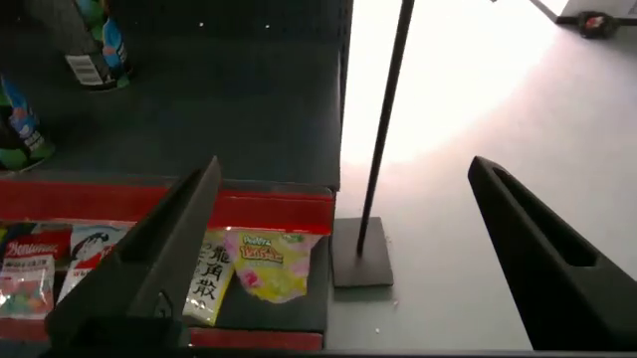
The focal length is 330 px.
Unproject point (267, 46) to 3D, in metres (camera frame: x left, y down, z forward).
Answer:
(0.071, -0.191, 0.468)

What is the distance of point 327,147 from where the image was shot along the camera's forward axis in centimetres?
31.7

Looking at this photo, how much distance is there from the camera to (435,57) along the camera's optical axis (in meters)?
2.018

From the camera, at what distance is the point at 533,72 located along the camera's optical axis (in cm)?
194.1

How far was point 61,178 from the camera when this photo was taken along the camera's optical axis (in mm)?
283

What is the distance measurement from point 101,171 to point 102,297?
0.270 metres

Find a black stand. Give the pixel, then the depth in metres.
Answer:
(363,253), 1.198 metres

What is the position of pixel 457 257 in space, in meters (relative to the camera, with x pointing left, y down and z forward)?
(-0.526, 0.293, 1.225)

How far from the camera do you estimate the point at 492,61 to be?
1997 mm

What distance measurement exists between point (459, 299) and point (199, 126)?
110.6 centimetres

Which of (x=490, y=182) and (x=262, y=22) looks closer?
(x=490, y=182)

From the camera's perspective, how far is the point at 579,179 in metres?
1.472

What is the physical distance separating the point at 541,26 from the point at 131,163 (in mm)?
2813

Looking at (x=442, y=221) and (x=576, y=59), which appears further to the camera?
(x=576, y=59)

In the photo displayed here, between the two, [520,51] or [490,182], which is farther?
[520,51]

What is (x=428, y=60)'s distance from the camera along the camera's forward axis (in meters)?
1.996

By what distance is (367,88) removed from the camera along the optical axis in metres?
1.846

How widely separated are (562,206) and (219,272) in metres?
1.446
